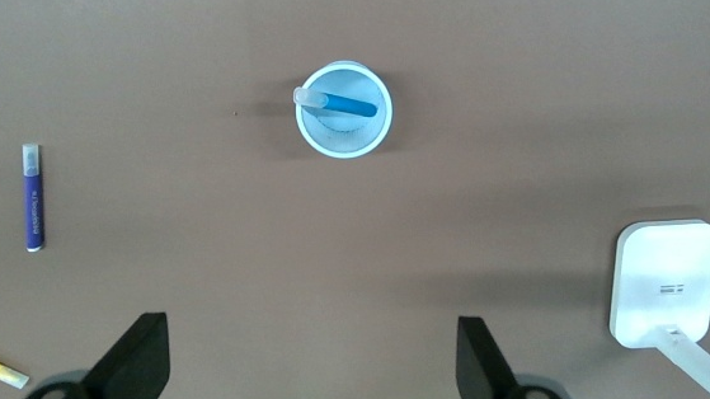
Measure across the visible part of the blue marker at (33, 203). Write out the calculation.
Physical span: about 13.0 cm
Endpoints: (31, 143), (35, 250)
Span in pixels = sqrt((35 - 31)^2 + (250 - 143)^2) = 107 px
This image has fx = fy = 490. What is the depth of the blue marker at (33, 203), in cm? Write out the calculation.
Distance from the camera = focal length * physical span / span in pixels = 490 * 13.0 / 107 = 59.5 cm
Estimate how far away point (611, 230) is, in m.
0.60
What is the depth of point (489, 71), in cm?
54.9
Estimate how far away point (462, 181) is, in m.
0.58
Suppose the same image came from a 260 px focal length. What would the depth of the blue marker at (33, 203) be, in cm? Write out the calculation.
Distance from the camera = focal length * physical span / span in pixels = 260 * 13.0 / 107 = 31.6 cm
